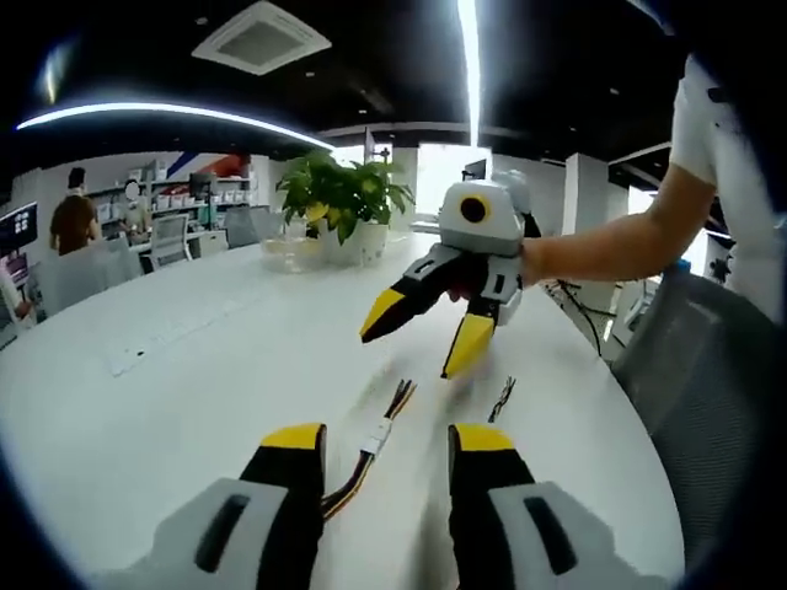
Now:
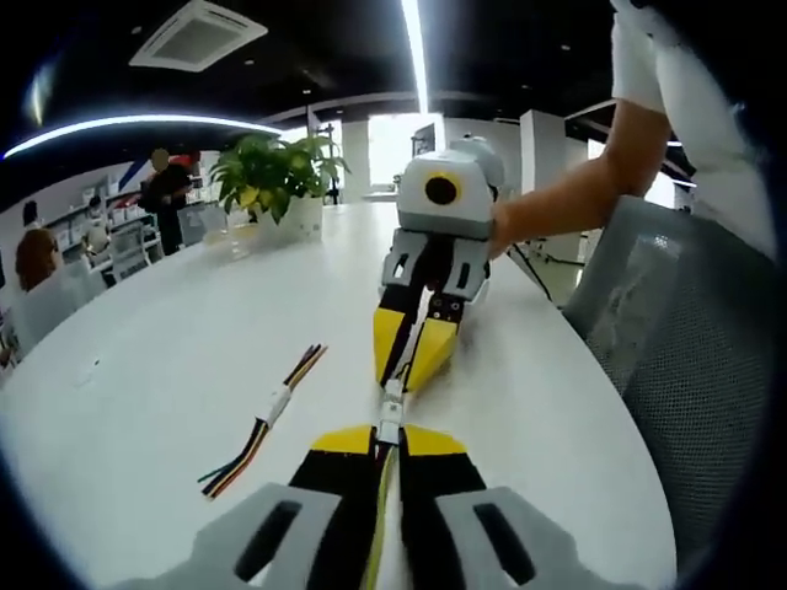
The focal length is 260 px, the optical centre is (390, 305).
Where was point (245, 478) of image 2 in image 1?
[348, 508]
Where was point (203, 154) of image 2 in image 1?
[253, 157]
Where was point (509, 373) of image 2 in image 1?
[573, 418]
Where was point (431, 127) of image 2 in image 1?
[481, 163]
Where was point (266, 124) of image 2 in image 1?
[319, 138]
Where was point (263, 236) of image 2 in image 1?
[325, 254]
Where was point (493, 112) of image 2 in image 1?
[541, 152]
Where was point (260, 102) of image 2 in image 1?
[315, 115]
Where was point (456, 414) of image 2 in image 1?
[537, 452]
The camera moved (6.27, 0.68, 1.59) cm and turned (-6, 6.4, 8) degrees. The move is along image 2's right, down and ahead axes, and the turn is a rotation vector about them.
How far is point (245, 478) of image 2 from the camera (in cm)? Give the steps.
Match in image 1: (348, 508)
Lens distortion: too large to triangulate
Depth by eye ≈ 10.9 cm
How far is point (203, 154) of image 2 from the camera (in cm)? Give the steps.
Match in image 1: (253, 157)
Lens distortion: too large to triangulate
Depth by eye ≈ 422.0 cm
